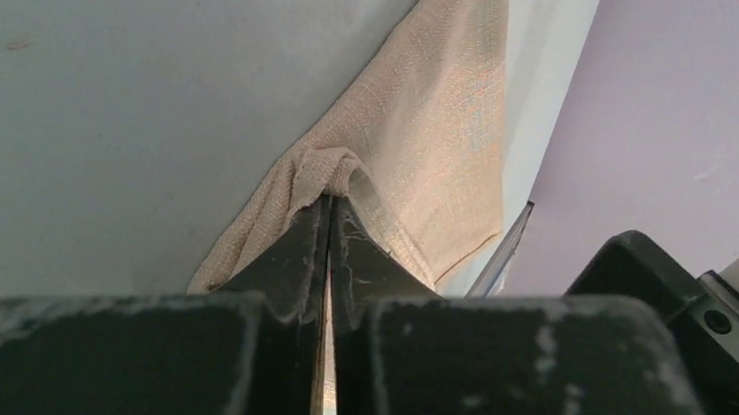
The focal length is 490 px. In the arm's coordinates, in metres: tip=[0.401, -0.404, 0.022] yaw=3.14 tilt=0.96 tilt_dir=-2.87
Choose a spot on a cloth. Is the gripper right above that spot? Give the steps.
Cloth: pixel (398, 150)
Spot straight below the gripper: (308, 191)
Gap right in the picture ≈ 0.047 m
Gap up in the picture ≈ -0.012 m, ignoring height (the point only appears above the landing spot because of the viewpoint)
Picture right, in the arm's axes = (cos(yaw), sin(yaw)) = (cos(3.14), sin(3.14)) = (-1.000, 0.002)
Picture up, in the arm's axes = (-sin(yaw), cos(yaw)) = (-0.002, -1.000)
Move = gap right · picture right + gap up · picture up = 0.047 · (-1.000, 0.002) + (-0.012) · (-0.002, -1.000) = (-0.047, 0.012) m
Target = tip + move = (0.401, -0.404) + (-0.047, 0.012) = (0.354, -0.392) m
Length of the move = √((-0.047)² + 0.012²) = 0.049 m
Lined up (within 0.02 m)? 0.049 ≥ 0.02, so no
